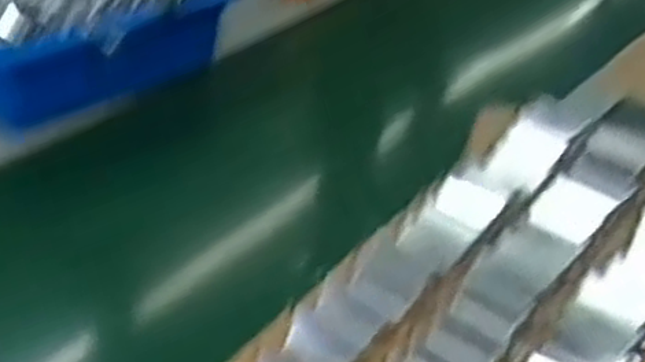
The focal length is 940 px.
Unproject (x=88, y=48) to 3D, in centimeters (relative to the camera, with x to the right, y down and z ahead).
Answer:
(-21.2, -12.0, 83.4)

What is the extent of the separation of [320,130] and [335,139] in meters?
0.031

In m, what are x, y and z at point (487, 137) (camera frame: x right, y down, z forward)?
(0.157, -0.041, 0.928)

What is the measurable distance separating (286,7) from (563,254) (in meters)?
0.623

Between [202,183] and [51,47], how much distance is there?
0.579 m

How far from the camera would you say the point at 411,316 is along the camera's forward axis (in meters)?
0.693

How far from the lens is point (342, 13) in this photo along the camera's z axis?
1.358m

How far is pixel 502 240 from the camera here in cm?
76.3

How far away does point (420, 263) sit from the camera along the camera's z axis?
77.9 cm

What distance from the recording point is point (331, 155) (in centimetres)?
146.6

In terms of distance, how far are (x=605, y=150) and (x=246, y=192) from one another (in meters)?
0.627

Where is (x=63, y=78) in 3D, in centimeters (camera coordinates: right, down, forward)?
(-23.8, -9.4, 84.5)

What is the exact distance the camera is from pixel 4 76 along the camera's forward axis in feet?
2.680

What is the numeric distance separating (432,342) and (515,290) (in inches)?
3.33

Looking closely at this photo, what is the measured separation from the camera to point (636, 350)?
0.664 metres

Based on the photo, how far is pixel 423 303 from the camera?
0.697 m

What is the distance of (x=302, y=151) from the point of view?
4.708ft
